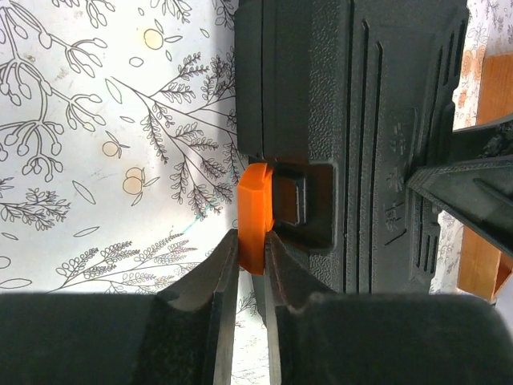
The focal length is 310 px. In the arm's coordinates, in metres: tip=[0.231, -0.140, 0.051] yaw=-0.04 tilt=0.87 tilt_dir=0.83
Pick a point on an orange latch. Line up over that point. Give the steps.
Orange latch: at (255, 184)
Spot straight below the gripper: (207, 214)
Offset right in the picture ≈ -0.007 m (as if seen from straight overhead; perspective puts the point's pixel right of the landing spot)
Offset up in the picture ≈ 0.028 m
Picture right, in the arm's axes = (cos(yaw), sin(yaw)) = (cos(-0.04), sin(-0.04)) = (0.999, -0.040)
Picture up, in the arm's axes = (-sin(yaw), cos(yaw)) = (0.040, 0.999)
Move = offset right × picture right + offset up × picture up = -0.007 × (0.999, -0.040) + 0.028 × (0.040, 0.999) = (-0.006, 0.028) m
Goal = tip + move = (0.231, -0.140) + (-0.006, 0.028) = (0.225, -0.112) m
Distance to move = √((-0.006)² + 0.028²) = 0.029 m
Already lined up (within 0.02 m)? 0.029 ≥ 0.02, so no
